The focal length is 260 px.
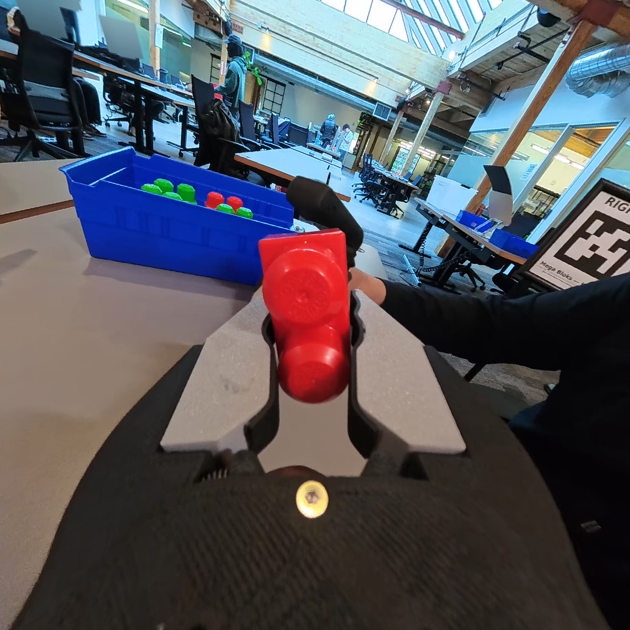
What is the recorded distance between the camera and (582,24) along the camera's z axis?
289.8cm

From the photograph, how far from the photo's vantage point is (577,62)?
3.316m

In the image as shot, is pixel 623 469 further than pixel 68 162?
No

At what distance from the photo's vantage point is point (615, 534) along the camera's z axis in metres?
0.263

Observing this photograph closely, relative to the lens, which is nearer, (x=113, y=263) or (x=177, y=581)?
(x=177, y=581)

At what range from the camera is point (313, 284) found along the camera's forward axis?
3.26 inches

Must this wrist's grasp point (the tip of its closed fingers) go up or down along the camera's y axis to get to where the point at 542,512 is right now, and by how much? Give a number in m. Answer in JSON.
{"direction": "down", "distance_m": 0.053}

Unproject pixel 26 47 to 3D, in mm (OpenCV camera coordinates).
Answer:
(-1902, -1765, 1742)

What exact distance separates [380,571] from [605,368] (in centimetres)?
44.3

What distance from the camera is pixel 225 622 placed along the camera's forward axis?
0.037m

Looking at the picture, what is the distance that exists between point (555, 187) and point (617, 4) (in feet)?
7.477

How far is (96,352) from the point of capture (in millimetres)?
234

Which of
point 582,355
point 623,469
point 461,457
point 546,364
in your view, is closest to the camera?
point 461,457

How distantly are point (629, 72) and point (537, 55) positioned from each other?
1.310m

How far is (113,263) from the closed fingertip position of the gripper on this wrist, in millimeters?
324

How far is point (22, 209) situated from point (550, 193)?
6.531 meters

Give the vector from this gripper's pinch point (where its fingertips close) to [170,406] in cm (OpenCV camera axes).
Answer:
(-3.9, 3.9, -8.1)

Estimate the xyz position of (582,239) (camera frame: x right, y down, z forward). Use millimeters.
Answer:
(796, -224, 786)

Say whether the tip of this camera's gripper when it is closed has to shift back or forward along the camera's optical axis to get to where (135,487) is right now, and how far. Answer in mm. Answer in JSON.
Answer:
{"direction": "back", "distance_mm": 98}

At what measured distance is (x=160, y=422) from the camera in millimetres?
68

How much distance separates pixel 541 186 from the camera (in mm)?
4738

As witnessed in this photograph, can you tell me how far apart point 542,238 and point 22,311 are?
11.338 feet

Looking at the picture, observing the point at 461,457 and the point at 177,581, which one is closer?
the point at 177,581

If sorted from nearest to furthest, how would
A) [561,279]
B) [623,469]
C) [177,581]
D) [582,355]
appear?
[177,581] < [623,469] < [582,355] < [561,279]

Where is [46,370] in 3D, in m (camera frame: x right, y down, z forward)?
(-0.211, 0.044, 0.208)

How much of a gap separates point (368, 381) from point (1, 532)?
209mm

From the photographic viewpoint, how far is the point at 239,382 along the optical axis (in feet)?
0.258
